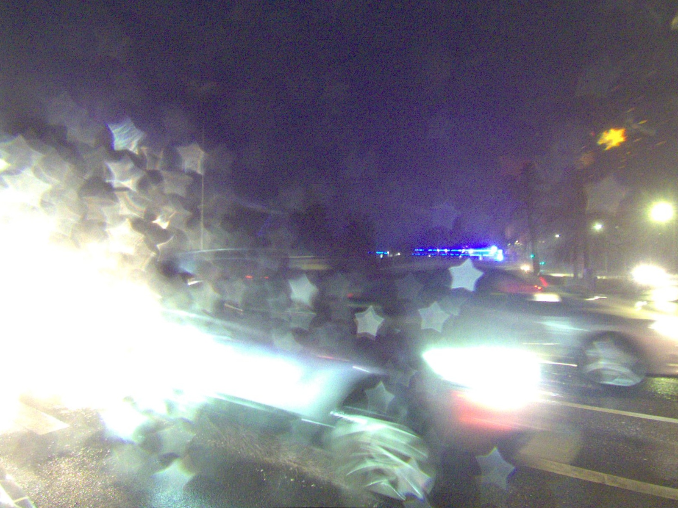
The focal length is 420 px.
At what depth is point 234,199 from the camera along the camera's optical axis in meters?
49.8

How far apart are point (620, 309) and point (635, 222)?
115 feet

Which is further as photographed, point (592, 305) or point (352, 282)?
point (592, 305)

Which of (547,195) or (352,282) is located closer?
(352,282)

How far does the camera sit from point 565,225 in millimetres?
29385

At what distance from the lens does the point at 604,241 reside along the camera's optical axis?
111ft

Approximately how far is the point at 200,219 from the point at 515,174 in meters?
23.4

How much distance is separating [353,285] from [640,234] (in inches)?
1524

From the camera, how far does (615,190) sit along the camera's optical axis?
34.0m

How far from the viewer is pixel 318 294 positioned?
430cm

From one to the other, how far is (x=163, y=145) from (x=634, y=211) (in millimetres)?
40644

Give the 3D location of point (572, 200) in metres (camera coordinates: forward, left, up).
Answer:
(31.05, -16.66, 3.69)

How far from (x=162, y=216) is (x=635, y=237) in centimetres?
4987

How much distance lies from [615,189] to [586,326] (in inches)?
1443

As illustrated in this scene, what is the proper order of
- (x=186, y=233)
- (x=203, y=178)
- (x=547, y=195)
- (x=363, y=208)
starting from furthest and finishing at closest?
(x=186, y=233) > (x=363, y=208) > (x=547, y=195) > (x=203, y=178)

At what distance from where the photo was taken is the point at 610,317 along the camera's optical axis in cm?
489

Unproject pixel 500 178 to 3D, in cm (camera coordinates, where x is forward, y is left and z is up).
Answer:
(3209, -1199, 545)

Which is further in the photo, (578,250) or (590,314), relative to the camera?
(578,250)

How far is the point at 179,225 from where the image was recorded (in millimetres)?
54337

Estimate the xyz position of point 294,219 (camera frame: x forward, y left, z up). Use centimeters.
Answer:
(4379, 472, 350)

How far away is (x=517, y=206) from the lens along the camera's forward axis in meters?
33.7

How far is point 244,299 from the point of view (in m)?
4.97

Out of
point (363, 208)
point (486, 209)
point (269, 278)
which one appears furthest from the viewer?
point (363, 208)
